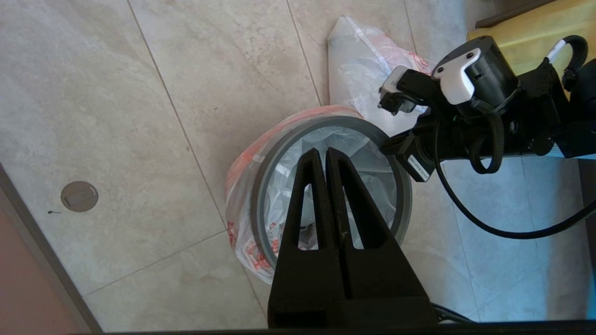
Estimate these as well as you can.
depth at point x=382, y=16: 72.6 centimetres.
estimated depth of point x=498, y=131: 27.3 centimetres.
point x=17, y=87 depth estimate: 54.2 centimetres.
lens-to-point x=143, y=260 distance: 62.9 centimetres.
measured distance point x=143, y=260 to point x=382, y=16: 76.9 centimetres.
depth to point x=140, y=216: 62.0 centimetres.
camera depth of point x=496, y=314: 102.1 centimetres.
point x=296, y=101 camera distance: 69.4 centimetres.
